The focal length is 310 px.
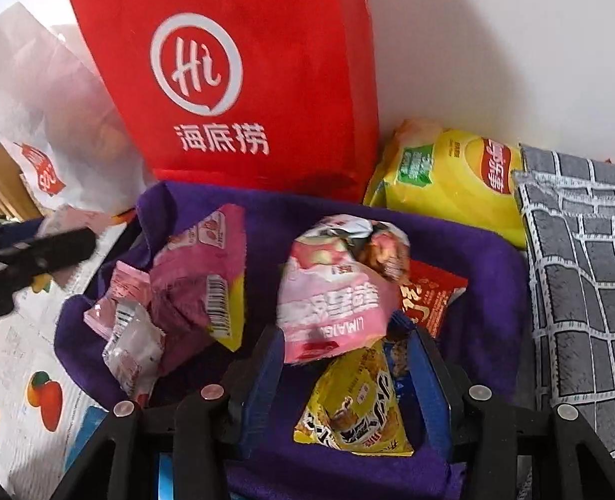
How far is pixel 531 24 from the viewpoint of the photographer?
0.500 feet

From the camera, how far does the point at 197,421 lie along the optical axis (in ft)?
0.214

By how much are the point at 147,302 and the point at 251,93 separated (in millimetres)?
181

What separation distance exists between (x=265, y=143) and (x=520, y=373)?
0.244 m

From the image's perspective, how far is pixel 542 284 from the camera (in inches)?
5.57

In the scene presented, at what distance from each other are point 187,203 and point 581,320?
336mm

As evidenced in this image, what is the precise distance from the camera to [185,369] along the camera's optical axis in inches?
7.90

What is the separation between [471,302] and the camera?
184 millimetres

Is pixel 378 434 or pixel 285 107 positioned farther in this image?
pixel 285 107

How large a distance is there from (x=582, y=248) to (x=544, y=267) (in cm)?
7.6

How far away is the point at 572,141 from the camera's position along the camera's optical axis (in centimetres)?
21.4

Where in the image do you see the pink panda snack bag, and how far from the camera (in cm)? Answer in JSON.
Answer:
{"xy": [339, 290], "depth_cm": 12.5}

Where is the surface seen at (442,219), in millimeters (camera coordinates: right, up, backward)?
(102, 24, -217)

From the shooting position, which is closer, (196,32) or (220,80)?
(196,32)

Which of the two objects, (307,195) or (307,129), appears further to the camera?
(307,195)

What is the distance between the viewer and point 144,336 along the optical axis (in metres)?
0.178

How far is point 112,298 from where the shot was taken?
21.8 centimetres

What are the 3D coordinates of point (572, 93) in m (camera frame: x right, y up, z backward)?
(0.242, 0.152, -0.179)
